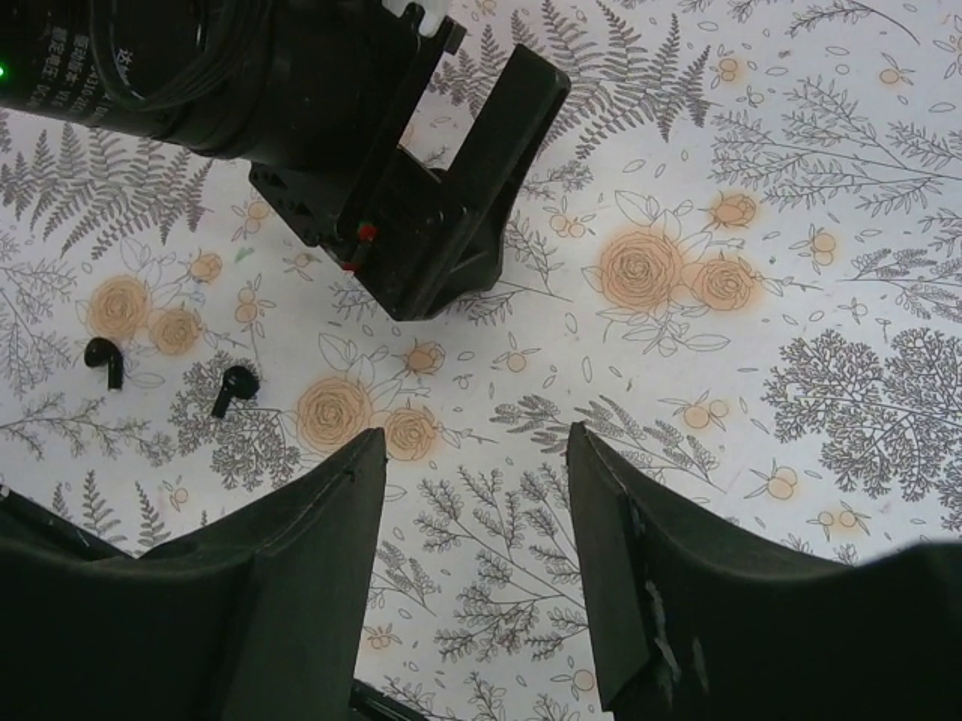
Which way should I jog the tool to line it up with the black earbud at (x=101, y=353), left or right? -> Left for the black earbud at (x=101, y=353).
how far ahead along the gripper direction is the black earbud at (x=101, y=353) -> Around 5.1 in forward.
